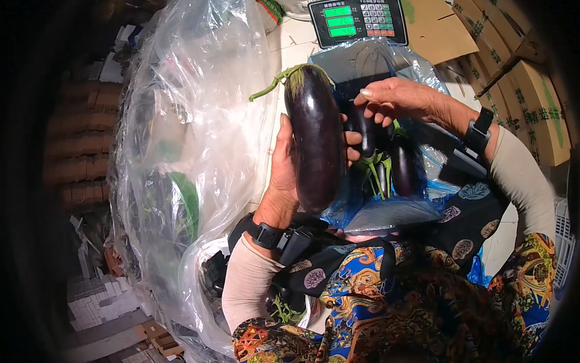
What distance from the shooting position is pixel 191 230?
73.8 centimetres

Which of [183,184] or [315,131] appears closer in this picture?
[315,131]

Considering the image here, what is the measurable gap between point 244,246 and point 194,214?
0.585 metres

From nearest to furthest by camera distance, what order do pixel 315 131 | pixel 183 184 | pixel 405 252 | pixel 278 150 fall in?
pixel 315 131 < pixel 278 150 < pixel 405 252 < pixel 183 184

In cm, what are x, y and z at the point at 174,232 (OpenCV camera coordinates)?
(-51.6, 22.2, 70.9)

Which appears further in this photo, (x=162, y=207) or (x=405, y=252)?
(x=162, y=207)

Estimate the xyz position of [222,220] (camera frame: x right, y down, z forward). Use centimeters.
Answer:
(-29.3, 16.6, 76.7)

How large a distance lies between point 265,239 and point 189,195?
24.58 inches

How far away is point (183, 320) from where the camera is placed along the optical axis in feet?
3.194

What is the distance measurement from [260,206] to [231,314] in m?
0.187

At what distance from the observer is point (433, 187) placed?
0.293 metres

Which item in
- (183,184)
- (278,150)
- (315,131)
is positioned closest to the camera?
(315,131)

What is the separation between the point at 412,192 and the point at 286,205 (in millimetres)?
329

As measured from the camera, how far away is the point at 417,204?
30.5 cm

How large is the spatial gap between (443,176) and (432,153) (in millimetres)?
52

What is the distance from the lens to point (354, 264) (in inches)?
14.50

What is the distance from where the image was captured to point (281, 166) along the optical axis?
25.1cm

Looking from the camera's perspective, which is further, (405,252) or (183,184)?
(183,184)

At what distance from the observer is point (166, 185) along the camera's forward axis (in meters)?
0.756

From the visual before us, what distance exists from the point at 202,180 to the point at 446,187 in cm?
82.6

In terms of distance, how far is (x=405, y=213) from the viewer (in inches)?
11.47

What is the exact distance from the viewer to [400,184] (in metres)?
0.420

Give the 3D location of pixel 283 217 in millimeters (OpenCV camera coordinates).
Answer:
(-10, 54, 288)
